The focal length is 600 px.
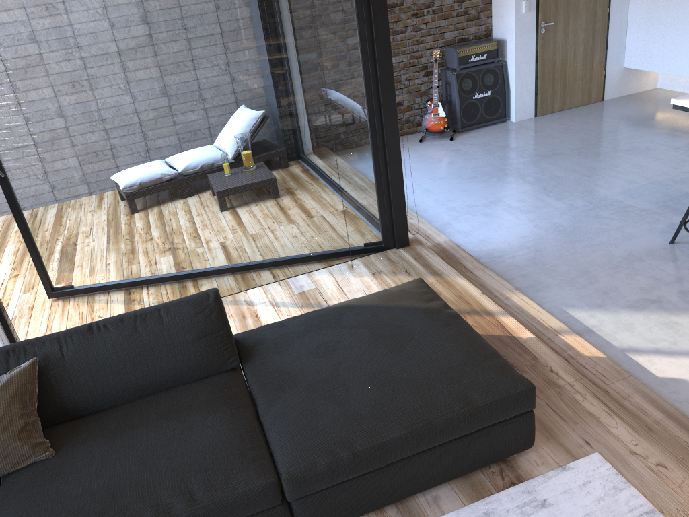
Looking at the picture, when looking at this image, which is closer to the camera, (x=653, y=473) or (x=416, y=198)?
(x=653, y=473)

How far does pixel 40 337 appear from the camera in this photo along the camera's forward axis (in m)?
2.38

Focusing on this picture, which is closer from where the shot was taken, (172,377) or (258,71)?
(172,377)

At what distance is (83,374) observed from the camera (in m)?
2.36

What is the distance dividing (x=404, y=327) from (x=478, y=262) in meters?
1.58

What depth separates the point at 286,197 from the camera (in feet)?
13.1

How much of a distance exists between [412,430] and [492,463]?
431 millimetres

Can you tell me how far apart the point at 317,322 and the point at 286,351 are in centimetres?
24

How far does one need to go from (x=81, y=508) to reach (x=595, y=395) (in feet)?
6.89

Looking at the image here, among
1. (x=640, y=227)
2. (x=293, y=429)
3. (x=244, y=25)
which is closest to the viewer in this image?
(x=293, y=429)

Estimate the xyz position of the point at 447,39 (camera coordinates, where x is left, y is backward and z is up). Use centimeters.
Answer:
(-119, -691, 264)

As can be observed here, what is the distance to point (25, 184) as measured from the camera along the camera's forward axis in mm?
3859

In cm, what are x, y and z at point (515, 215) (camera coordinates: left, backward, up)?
(-139, -485, 42)

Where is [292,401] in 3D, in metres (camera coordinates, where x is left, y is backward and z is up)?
(0.20, -2.32, -0.52)

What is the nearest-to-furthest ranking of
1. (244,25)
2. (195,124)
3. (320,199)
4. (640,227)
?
(244,25), (195,124), (320,199), (640,227)

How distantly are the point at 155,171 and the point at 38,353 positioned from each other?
70.8 inches

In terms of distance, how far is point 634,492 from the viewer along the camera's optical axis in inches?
85.4

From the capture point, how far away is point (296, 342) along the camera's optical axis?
2660 millimetres

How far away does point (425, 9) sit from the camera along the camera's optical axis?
21.9ft

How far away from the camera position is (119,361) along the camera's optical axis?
2397mm

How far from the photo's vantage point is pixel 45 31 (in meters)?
3.45

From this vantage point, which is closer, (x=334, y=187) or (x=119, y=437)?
(x=119, y=437)

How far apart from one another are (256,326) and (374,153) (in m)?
1.35
